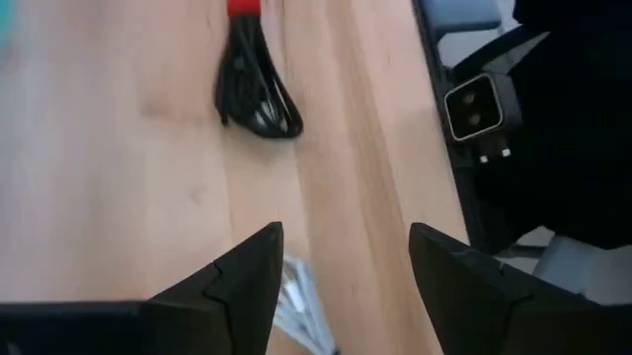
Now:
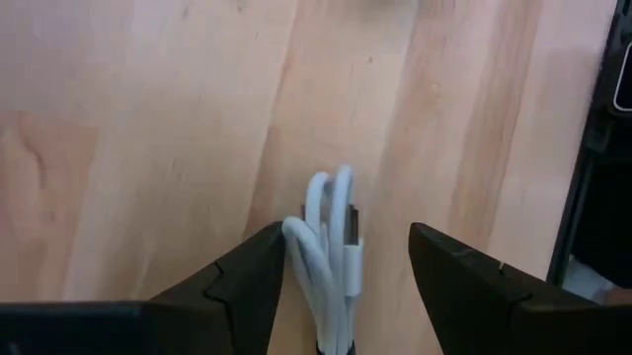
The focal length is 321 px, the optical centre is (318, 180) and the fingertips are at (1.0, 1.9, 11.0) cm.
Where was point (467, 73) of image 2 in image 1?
[344, 170]
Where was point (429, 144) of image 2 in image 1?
[337, 224]
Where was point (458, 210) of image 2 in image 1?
[379, 262]
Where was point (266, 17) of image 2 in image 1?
[209, 195]
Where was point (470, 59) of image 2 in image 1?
[341, 160]
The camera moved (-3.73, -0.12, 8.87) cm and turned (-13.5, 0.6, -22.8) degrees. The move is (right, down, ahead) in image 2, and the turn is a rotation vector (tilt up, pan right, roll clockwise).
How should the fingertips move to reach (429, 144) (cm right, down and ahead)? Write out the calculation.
Same point in image 1: (337, 224)
Lens distortion: small
Without the rotation = (337, 224) rotated by (13.5, -0.6, 22.8) degrees = (330, 153)
Disparity in x = 330 - 429 = -99 px
Pixels from centre = 330 - 318 = 12 px
Depth = (focal length · move right - pixels from centre · move ahead) / disparity = (321 · (-3.73) - 12 · 8.87) / (-99) = (-1197.33 - 106.44) / (-99) = -1303.77 / (-99) = 13.2 cm
Right of the camera = (x - centre x) · depth / focal length = (429 - 318) · 13.2 / 321 = 4.6 cm
Down from the camera = (y - centre y) · depth / focal length = (144 - 180) · 13.2 / 321 = -1.5 cm
Offset = (right, down, depth) - fingertips = (4.6, -1.5, 13.2) - (1.0, 1.9, 11.0) = (3.6, -3.4, 2.2) cm
Between the fingers? no
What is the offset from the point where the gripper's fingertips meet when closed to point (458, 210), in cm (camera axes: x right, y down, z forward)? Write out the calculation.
Same point in image 1: (379, 262)
Lens distortion: small
Without the rotation = (379, 262) rotated by (13.5, -0.6, 22.8) degrees = (353, 202)
Disparity in x = 353 - 458 = -105 px
Pixels from centre = 353 - 318 = 35 px
Depth = (focal length · move right - pixels from centre · move ahead) / disparity = (321 · (-3.73) - 35 · 8.87) / (-105) = (-1197.33 - 310.45) / (-105) = -1507.78 / (-105) = 14.4 cm
Right of the camera = (x - centre x) · depth / focal length = (458 - 318) · 14.4 / 321 = 6.3 cm
Down from the camera = (y - centre y) · depth / focal length = (210 - 180) · 14.4 / 321 = 1.3 cm
Offset = (right, down, depth) - fingertips = (6.3, 1.3, 14.4) - (1.0, 1.9, 11.0) = (5.3, -0.6, 3.4) cm
Between the fingers? no
